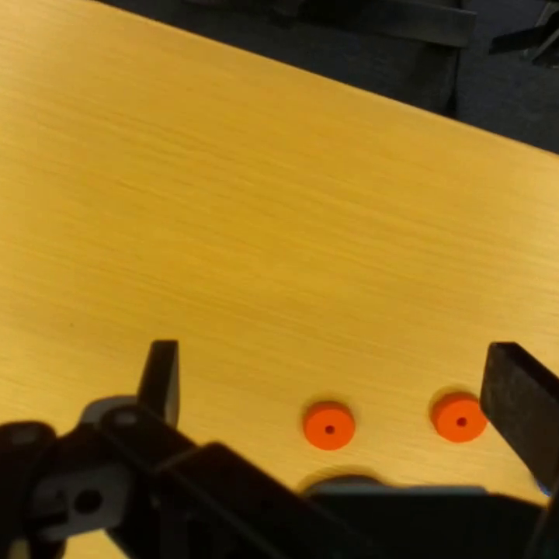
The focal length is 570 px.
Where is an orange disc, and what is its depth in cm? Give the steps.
Position in the image: (328, 421)
Edge pixels: (303, 426), (354, 426)
Size in pixels = 354 − 303 = 51 px
Physical size ≈ 3.7 cm
Distance from the camera = focal length × physical size / size in pixels = 570 × 3.7 / 51 = 41.4 cm
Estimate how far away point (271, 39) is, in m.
1.262
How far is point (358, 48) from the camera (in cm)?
125.9
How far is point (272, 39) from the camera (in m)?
1.262
